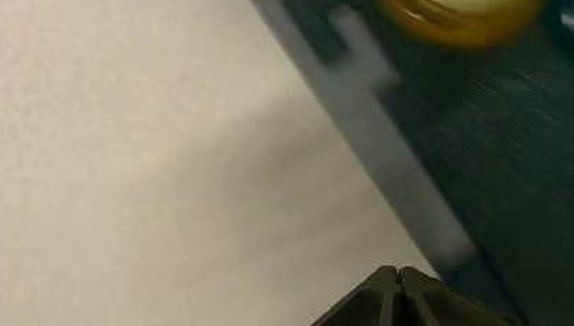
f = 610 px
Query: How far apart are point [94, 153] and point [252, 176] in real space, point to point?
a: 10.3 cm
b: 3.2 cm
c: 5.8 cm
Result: c
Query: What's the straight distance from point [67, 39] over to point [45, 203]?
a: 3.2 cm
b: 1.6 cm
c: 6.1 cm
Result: c
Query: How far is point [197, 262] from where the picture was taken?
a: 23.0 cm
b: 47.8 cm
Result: a
